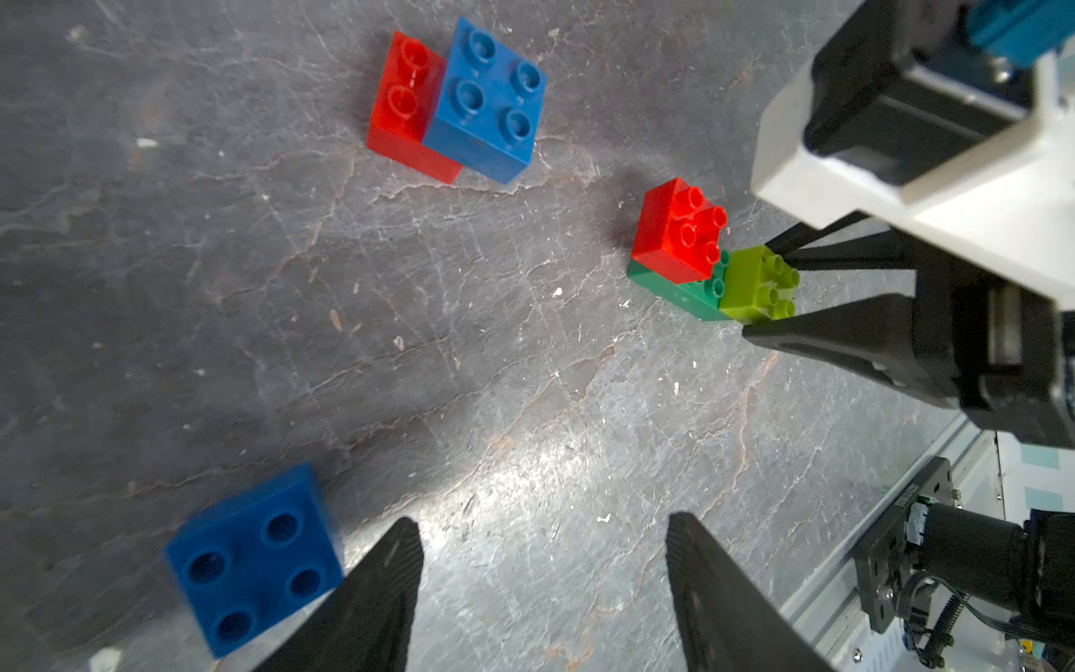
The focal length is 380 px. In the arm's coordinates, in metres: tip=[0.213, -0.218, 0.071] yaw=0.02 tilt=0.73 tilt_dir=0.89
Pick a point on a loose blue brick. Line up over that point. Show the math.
Loose blue brick: pixel (256, 559)
Where the gripper would land: (463, 475)
Offset right in the picture ~ -0.063 m
Offset up in the picture ~ -0.006 m
Picture right, in the arm's axes = (cos(yaw), sin(yaw)) = (cos(0.02), sin(0.02)) = (1.000, 0.020)
Picture up, in the arm's axes = (-sin(yaw), cos(yaw)) = (-0.020, 1.000)
Move = offset right * picture right + offset up * picture up = -0.063 * (1.000, 0.020) + (-0.006) * (-0.020, 1.000) = (-0.063, -0.007) m
Goal = tip + move = (0.213, -0.218) + (-0.063, -0.007) = (0.150, -0.225) m
Length of the move = sqrt((-0.063)**2 + (-0.007)**2) = 0.063 m
Lined up to begin with (within 0.02 m)? 0.063 >= 0.02, so no
